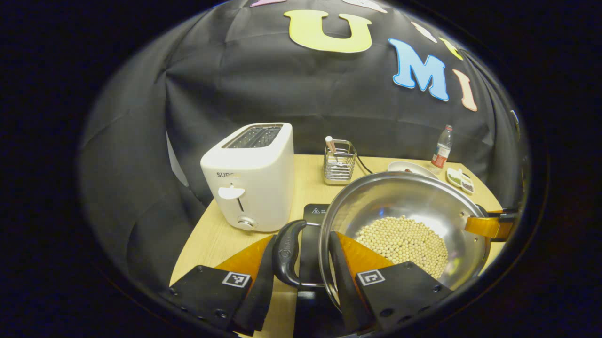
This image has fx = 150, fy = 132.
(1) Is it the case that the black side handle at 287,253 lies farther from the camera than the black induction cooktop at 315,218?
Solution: No.
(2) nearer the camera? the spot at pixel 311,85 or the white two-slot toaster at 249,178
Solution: It's the white two-slot toaster at 249,178.
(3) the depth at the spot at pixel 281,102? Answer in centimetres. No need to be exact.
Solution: I'd estimate 46 cm.
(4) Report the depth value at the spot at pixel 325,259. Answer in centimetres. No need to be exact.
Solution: Roughly 11 cm from the viewpoint.
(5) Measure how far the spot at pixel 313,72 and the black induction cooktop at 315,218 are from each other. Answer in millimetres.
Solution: Roughly 492 mm in a straight line.
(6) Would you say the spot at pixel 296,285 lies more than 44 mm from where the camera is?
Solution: Yes.
